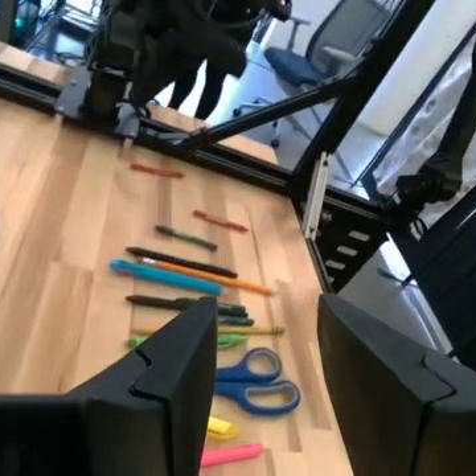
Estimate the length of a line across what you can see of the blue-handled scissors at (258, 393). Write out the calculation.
Actual size ~ 6.3 cm
Edges: (239, 361), (271, 415)
Size in the image = sqrt((271 - 239)**2 + (415 - 361)**2) = 63 px
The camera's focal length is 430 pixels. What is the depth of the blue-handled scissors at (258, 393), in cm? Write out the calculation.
Distance from the camera = focal length * actual size / size in the image = 430 * 6.3 / 63 = 43.0 cm
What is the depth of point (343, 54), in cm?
321.2
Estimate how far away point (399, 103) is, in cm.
331.2
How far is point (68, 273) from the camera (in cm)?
44.5
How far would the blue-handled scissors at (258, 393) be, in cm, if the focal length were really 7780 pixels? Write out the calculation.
Distance from the camera = focal length * actual size / size in the image = 7780 * 6.3 / 63 = 778.0 cm
